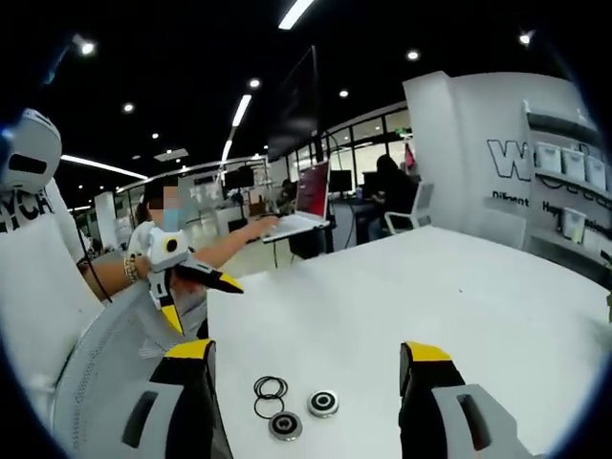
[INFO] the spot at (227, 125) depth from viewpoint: 321 centimeters
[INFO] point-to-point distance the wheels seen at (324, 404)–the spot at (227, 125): 421 centimeters
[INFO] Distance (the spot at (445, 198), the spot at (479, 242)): 145 centimeters
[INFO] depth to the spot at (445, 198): 185 centimeters
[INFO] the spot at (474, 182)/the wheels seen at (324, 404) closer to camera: the wheels seen at (324, 404)
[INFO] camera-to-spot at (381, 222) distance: 202 centimeters
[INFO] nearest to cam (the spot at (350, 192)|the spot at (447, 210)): the spot at (447, 210)
